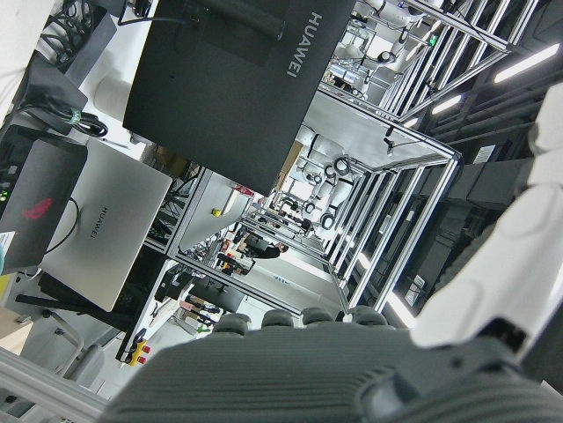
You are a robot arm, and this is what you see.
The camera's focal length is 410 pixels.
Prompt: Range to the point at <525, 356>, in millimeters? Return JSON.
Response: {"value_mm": 88}

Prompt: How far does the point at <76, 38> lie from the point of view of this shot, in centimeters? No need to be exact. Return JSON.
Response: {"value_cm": 69}

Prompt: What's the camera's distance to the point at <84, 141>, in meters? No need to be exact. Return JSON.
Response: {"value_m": 0.88}

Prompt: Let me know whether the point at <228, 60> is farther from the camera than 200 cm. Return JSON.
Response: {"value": false}

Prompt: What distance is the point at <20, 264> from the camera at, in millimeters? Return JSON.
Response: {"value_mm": 776}

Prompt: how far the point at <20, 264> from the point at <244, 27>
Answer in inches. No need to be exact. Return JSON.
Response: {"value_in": 24}

